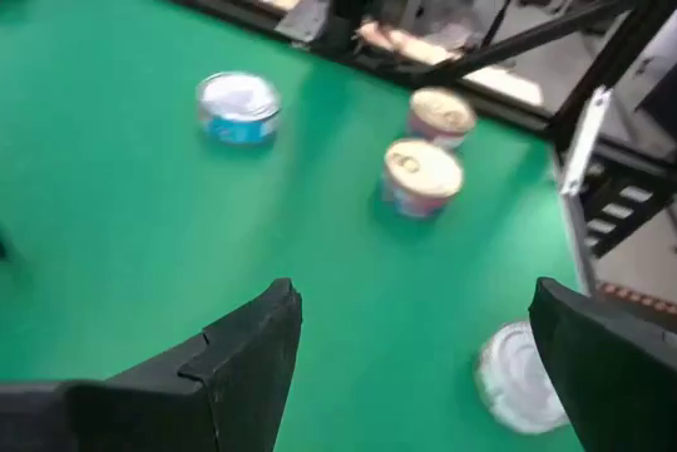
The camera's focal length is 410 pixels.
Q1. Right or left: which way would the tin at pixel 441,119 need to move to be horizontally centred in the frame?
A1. Left

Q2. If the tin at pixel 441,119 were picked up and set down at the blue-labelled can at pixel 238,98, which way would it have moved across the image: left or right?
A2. Left

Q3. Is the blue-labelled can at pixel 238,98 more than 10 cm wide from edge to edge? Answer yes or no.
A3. No

